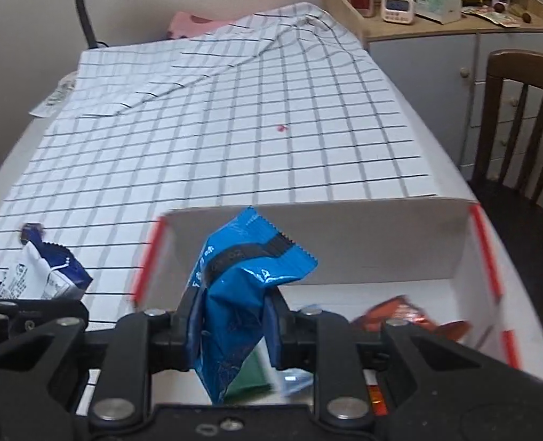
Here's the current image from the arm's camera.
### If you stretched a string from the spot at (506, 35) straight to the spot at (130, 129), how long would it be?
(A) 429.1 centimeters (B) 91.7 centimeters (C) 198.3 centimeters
(B)

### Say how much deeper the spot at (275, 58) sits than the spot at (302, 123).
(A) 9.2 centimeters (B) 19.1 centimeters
(B)

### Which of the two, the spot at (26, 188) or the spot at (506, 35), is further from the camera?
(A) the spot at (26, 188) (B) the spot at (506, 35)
(B)

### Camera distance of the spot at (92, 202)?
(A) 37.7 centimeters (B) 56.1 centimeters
(B)

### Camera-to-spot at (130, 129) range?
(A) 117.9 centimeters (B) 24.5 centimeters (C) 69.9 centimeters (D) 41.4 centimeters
(C)

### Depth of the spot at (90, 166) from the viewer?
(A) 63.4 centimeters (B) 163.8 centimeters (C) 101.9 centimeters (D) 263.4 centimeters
(A)

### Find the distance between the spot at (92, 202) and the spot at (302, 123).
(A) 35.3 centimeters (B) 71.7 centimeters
(A)

